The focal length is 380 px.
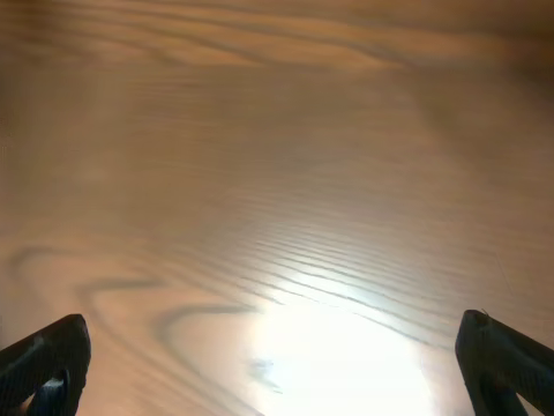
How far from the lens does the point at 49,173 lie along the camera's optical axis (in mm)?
367

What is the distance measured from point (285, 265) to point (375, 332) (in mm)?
74

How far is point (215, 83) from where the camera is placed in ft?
0.931

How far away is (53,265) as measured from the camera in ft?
1.215

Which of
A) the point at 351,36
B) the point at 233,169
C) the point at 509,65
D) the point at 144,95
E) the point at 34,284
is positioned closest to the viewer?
the point at 509,65

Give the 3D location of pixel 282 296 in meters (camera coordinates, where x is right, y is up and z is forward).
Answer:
(0.004, -0.064, 0.270)

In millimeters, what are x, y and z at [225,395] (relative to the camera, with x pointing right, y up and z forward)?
(-41, -148, 295)

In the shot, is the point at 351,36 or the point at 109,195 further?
the point at 109,195

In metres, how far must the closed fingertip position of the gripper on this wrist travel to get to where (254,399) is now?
0.220

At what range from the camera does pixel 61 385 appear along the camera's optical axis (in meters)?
0.083

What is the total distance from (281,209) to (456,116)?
0.125 m

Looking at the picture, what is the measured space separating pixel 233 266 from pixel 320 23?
0.182 m

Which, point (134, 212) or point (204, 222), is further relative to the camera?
point (134, 212)

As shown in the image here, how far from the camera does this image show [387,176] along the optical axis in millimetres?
236

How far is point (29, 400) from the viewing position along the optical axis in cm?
8.0

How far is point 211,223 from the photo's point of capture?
0.291m

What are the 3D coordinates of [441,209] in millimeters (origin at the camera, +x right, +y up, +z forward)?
(98, -1, 224)

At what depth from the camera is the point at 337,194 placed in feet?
0.819

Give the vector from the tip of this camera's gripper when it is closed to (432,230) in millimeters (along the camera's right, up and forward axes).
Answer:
(96, 21, 132)

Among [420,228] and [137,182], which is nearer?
[420,228]

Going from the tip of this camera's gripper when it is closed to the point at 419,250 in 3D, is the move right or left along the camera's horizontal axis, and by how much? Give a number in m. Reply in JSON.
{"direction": "right", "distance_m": 0.089}

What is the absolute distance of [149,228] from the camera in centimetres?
31.7

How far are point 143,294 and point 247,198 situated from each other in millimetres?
133

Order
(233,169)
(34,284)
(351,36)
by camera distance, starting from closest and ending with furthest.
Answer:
(351,36), (233,169), (34,284)

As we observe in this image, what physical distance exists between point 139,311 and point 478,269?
0.268m

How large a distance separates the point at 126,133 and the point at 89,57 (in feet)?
0.276

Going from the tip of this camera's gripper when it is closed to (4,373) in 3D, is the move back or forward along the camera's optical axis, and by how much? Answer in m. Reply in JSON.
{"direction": "back", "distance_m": 0.029}
